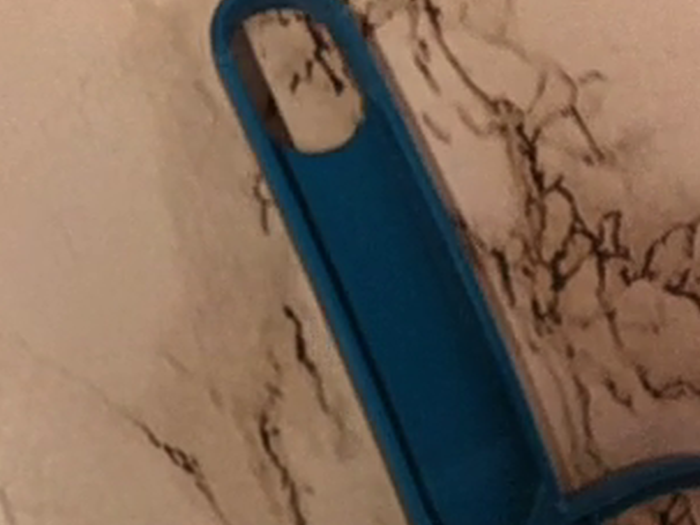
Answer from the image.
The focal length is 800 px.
[INFO] the blue brush at 442,398 distance from viewpoint (inches): 3.8
[INFO] lens-to-surface at 666,523 distance (inches): 3.9
[INFO] camera range to the surface at 118,442 (inches): 3.7
[INFO] estimated 3D distance, the blue brush at 442,398 to the surface at 146,382 (inches): 1.4
[INFO] the surface at 42,366 camera depth (inches): 3.7
[INFO] distance between the surface at 266,368 and the surface at 574,308 (inches): 1.6
